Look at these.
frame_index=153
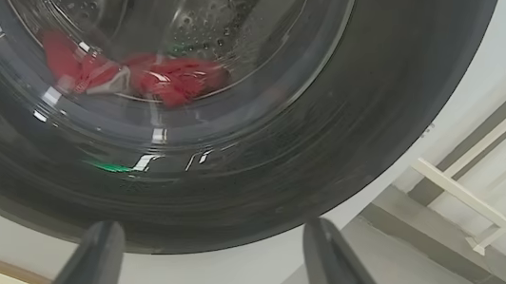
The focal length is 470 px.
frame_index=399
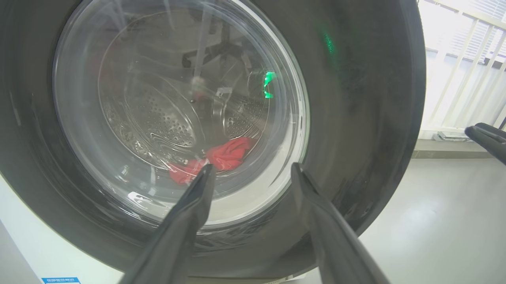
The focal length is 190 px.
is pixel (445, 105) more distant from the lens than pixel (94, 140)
Yes.
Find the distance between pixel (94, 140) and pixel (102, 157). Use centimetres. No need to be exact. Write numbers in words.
Three centimetres.
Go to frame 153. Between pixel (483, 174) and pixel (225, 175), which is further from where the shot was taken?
Pixel (483, 174).
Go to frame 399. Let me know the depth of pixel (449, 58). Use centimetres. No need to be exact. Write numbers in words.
One hundred ten centimetres.
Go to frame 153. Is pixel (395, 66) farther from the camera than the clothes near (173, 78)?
No.
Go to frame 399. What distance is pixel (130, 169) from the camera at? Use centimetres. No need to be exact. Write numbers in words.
Thirty-two centimetres.
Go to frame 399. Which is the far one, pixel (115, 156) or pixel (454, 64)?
Pixel (454, 64).
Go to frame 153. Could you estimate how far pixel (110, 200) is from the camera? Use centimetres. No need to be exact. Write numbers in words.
Forty centimetres.
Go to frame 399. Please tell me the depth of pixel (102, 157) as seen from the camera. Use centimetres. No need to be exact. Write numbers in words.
Twenty-nine centimetres.
